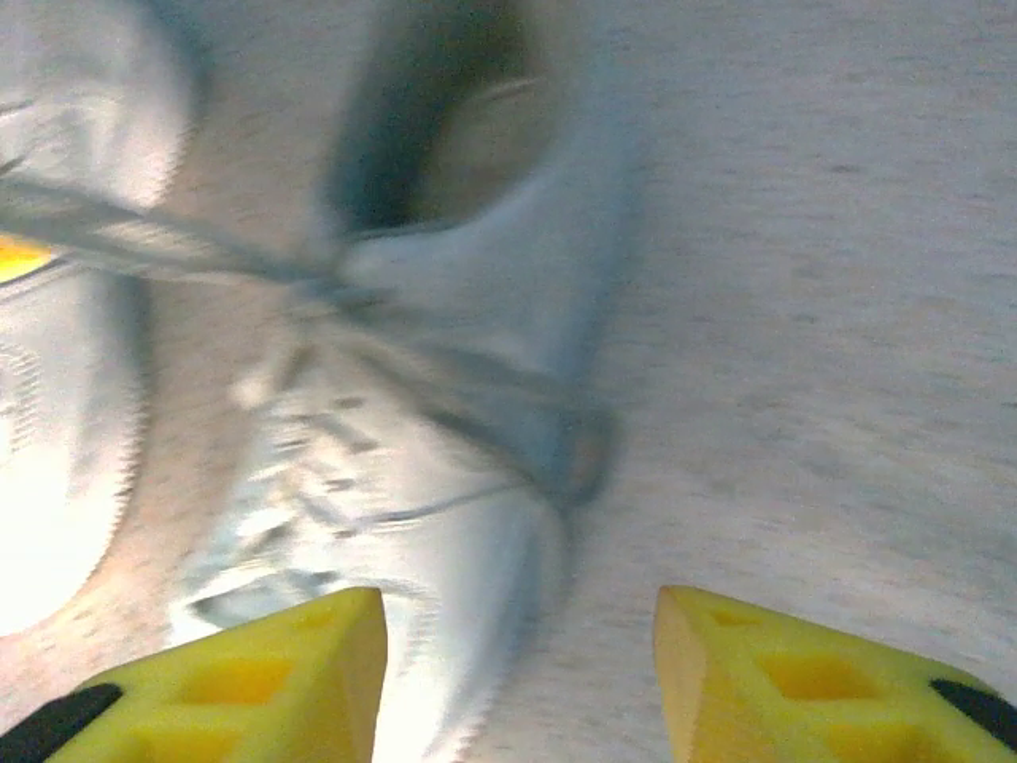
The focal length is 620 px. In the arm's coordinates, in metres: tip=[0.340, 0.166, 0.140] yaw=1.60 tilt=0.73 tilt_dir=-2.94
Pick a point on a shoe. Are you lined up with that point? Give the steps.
Shoe: pixel (97, 80)
Where the gripper would land, going straight down: (574, 580)
Offset right in the image ≈ -0.175 m
Offset up in the image ≈ 0.187 m
Image right, in the arm's axes = (cos(yaw), sin(yaw)) = (cos(1.60), sin(1.60)) = (-0.029, 1.000)
Image up, in the arm's axes = (-sin(yaw), cos(yaw)) = (-1.000, -0.029)
Move = offset right × image right + offset up × image up = -0.175 × (-0.029, 1.000) + 0.187 × (-1.000, -0.029) = (-0.182, -0.180) m
Target = tip + move = (0.340, 0.166) + (-0.182, -0.180) = (0.158, -0.014) m
Length of the move = √((-0.182)² + (-0.180)²) = 0.256 m
Lined up (within 0.02 m)? 0.256 ≥ 0.02, so no
